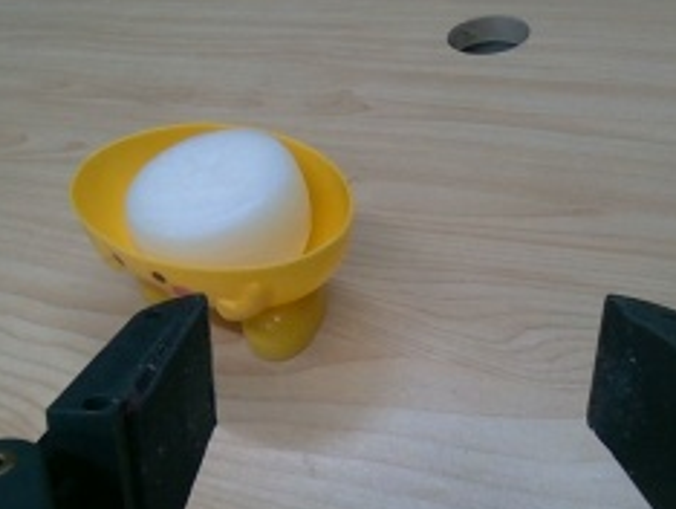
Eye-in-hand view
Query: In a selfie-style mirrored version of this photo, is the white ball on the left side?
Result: no
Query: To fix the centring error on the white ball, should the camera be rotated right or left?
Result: left
